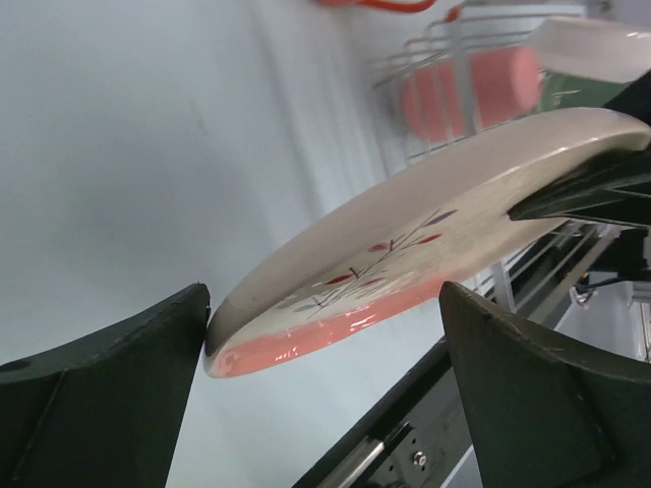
Question: If I nudge the pink cup at <505, 71> horizontally to decrease its separation from the gripper, does it move right or left?
Answer: Left

Question: Suppose a camera move to centre the white plate at <588, 48> is too large. Which side of centre will the white plate at <588, 48> end up on, left or right?
Answer: Left

Question: Is the white plate at <588, 48>'s pixel x-coordinate greater than half the image width?
Answer: Yes

